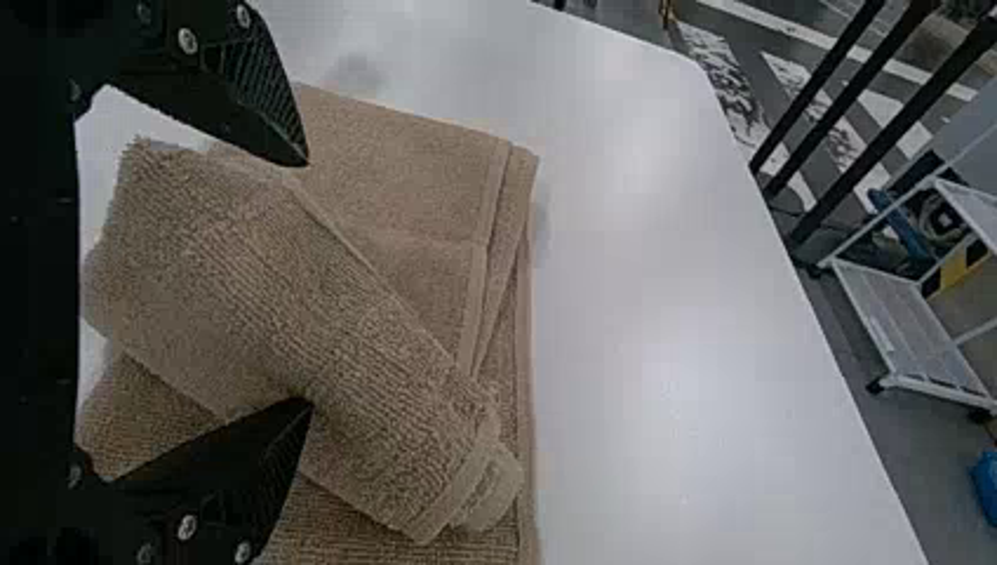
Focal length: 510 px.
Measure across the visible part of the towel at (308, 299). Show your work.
Actual size ~ 15.6 cm
Edge pixels: (99, 245), (485, 346)
Apparent size = sqrt((485 - 99)**2 + (346 - 245)**2) = 399 px
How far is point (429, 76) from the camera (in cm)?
43.8
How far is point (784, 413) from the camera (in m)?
0.291
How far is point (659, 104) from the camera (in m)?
0.540
